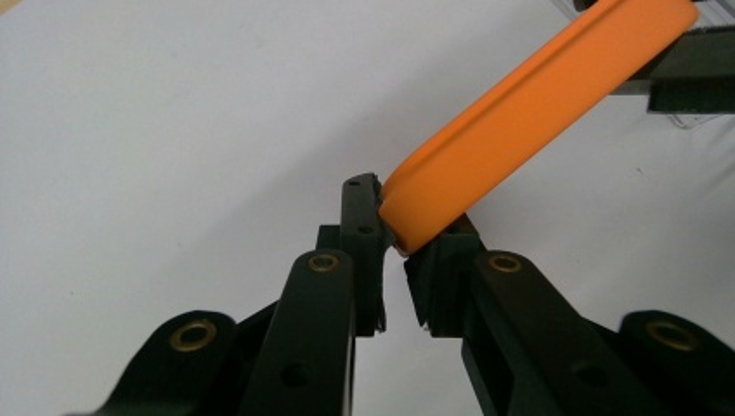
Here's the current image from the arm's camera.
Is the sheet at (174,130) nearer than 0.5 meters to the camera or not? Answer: Yes.
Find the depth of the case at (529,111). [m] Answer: 0.084 meters.
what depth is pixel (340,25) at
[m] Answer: 0.271 meters.
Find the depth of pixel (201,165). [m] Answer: 0.261 meters.
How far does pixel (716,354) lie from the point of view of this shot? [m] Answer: 0.056 meters.
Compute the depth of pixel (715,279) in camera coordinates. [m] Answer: 0.239 meters.
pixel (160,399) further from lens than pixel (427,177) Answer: No.
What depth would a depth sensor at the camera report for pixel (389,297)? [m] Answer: 0.244 meters.
